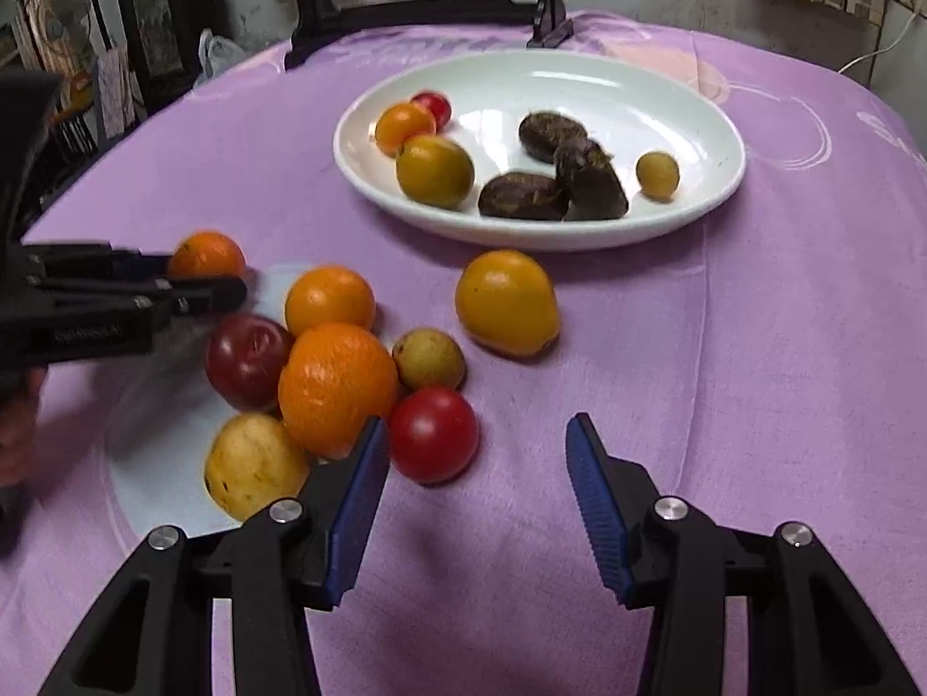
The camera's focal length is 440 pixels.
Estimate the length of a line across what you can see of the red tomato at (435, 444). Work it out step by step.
Actual size ~ 3.2 cm
Opposite edges: (426, 388), (442, 484)
Size in the image = sqrt((442 - 426)**2 + (484 - 388)**2) = 97 px
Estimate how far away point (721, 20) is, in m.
0.751
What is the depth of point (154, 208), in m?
0.286
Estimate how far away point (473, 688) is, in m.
0.095
